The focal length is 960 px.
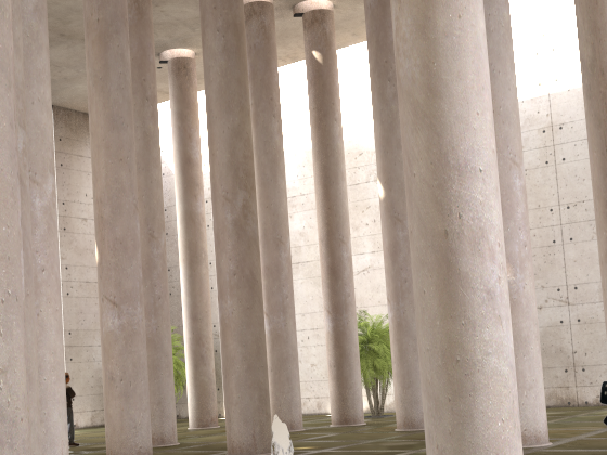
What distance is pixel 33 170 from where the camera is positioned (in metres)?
14.1

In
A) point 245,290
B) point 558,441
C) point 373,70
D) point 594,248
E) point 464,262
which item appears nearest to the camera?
point 464,262

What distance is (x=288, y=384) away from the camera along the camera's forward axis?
22.2m

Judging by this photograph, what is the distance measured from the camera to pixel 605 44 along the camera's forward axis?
451 inches

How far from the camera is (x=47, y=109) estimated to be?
14.5 m

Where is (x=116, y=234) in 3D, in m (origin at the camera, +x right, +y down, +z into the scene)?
(-3.25, 0.12, 16.59)

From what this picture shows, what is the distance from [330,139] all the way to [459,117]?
619 inches

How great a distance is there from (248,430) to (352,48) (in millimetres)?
16644

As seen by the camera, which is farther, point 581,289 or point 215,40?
point 581,289

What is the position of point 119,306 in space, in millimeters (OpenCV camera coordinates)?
(-3175, 1354, 16407)

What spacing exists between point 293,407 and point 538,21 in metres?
12.4

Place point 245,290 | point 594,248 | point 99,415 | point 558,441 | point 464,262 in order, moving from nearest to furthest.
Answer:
1. point 464,262
2. point 558,441
3. point 245,290
4. point 594,248
5. point 99,415

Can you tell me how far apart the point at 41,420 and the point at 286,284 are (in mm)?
9714

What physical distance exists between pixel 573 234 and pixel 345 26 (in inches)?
321

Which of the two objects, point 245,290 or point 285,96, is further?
point 285,96

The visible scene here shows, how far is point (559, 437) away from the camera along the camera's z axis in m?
16.3

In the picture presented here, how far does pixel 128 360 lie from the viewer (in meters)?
16.3

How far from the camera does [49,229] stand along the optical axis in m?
14.2

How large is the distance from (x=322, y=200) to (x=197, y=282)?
15.1ft

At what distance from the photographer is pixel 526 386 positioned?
1497 cm

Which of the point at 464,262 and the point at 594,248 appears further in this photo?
the point at 594,248

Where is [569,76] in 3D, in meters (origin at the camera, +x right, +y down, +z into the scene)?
(6.91, -3.91, 25.90)

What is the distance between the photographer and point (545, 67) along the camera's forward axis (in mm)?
26284
